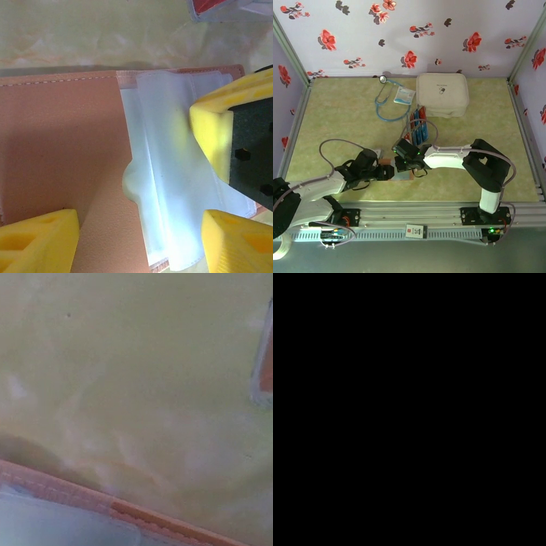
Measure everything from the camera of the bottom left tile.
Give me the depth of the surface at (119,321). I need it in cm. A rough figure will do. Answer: Around 10 cm.
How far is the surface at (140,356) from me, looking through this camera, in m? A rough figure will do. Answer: The surface at (140,356) sits about 0.10 m away.
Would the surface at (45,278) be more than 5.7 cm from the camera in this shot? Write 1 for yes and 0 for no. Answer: 1
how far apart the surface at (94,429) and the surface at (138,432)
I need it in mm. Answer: 10 mm or so.
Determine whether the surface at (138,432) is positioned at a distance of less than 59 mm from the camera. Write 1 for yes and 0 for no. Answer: 0
